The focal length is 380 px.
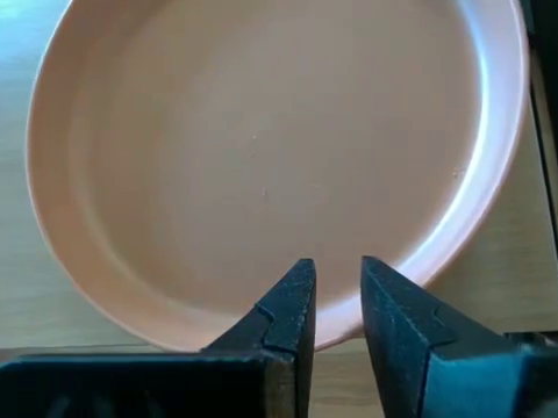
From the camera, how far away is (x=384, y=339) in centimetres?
8.1

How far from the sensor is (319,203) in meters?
0.155

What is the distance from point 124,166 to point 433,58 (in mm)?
142

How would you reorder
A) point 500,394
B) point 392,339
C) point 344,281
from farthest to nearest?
point 344,281, point 392,339, point 500,394

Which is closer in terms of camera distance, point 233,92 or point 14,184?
point 233,92

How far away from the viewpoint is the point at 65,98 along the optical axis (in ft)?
0.578

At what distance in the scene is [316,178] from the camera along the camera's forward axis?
0.157 m

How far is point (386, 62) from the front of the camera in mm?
154

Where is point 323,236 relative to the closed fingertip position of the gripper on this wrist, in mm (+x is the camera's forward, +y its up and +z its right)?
(44, 8, 1)

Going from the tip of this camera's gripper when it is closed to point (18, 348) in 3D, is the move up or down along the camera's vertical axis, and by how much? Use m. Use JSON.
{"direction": "down", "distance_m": 0.048}

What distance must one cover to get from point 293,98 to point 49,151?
108 millimetres

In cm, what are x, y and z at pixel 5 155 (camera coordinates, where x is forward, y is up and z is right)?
(20.1, 2.8, -14.0)

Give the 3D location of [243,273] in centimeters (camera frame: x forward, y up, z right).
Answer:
(15.7, -2.7, -1.4)

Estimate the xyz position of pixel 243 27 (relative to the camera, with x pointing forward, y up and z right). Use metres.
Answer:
(0.172, 0.083, -0.016)

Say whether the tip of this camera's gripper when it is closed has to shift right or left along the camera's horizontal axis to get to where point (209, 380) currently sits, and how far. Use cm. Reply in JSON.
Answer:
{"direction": "left", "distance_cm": 2.4}

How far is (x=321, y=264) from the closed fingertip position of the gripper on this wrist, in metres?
0.042

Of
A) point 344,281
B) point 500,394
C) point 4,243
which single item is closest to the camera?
point 500,394

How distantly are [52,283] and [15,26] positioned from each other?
140mm

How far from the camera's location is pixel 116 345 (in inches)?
6.78

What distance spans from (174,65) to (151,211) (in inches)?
2.74

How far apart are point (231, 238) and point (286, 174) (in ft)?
0.117

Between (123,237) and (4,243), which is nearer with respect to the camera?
(123,237)

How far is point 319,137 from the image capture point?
158 mm

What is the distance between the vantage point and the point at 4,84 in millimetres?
207

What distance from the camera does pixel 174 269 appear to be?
16.3cm
